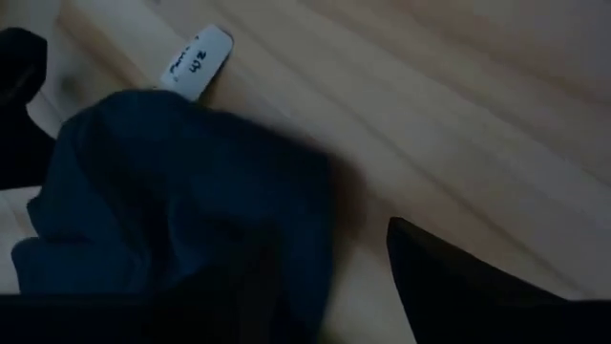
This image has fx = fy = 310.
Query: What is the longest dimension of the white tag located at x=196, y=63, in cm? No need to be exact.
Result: 5
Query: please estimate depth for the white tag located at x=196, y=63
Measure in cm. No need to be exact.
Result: 20
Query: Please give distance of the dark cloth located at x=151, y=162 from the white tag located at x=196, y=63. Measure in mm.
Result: 70
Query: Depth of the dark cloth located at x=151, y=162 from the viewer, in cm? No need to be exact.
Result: 20
